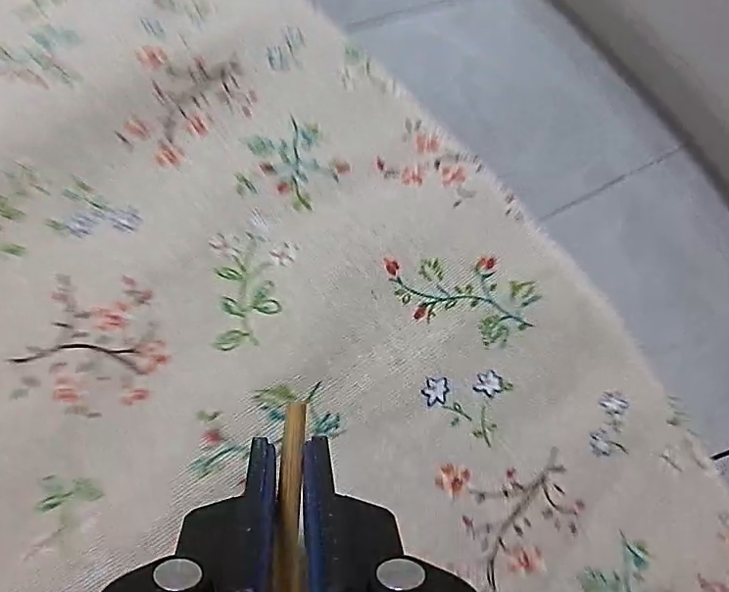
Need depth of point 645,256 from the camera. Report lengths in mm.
564 mm, roughly.
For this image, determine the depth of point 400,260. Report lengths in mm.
The camera is 213 mm from point 400,260.
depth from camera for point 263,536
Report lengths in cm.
Estimated at 8.6 cm.
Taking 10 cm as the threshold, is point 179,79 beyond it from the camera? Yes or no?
yes
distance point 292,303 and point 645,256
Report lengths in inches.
Roughly 18.8 in in a straight line.
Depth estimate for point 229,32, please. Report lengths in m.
Depth: 0.250 m.
